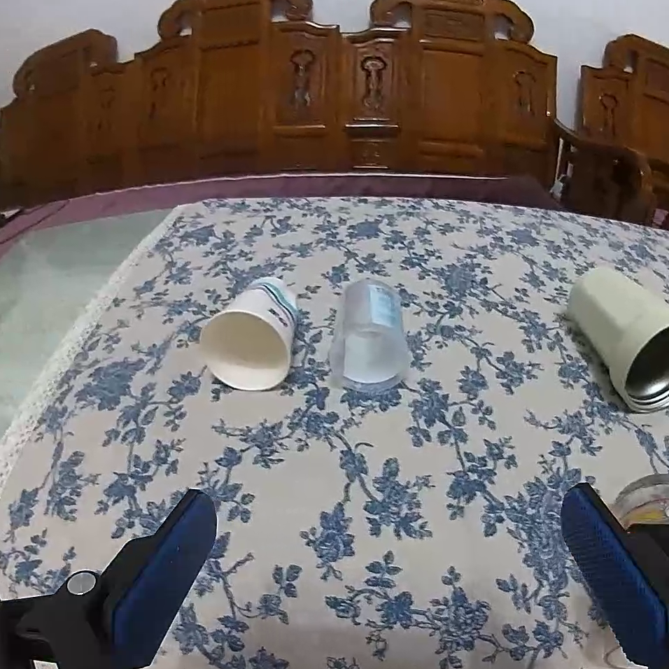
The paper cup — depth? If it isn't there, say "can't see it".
Approximately 30.5 cm
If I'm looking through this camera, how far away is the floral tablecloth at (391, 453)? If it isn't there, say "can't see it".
Approximately 28.7 cm
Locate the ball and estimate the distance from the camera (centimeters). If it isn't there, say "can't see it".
can't see it
